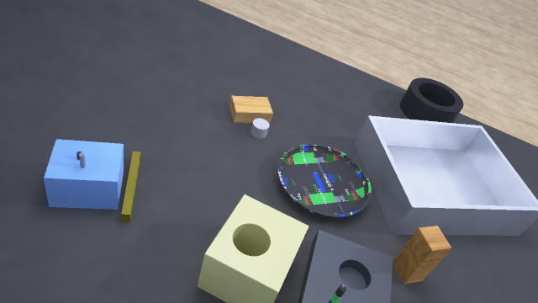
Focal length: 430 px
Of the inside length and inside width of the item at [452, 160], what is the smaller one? About 18 centimetres.
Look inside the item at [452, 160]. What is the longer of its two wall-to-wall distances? About 21 centimetres.
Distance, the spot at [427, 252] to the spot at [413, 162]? About 25 centimetres.
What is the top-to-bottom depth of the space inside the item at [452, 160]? About 6 centimetres.
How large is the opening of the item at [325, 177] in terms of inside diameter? About 14 centimetres.
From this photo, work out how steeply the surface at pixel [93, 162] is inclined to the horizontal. About 0°.
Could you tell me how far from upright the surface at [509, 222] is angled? About 0°.
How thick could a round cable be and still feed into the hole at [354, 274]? About 4 centimetres.
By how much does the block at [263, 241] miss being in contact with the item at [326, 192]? About 7 centimetres.
